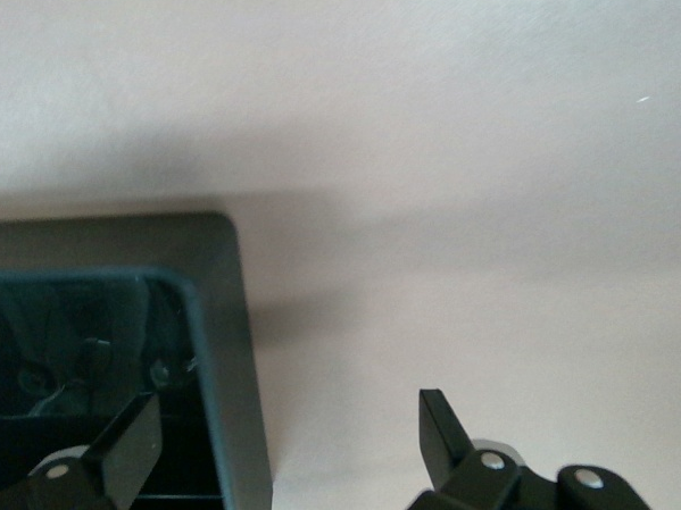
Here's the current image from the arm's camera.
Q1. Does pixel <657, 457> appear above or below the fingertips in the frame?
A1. below

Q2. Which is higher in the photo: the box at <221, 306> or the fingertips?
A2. the box at <221, 306>

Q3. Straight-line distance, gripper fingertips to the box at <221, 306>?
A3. 54 millimetres

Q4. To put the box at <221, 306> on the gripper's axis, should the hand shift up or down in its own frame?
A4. up

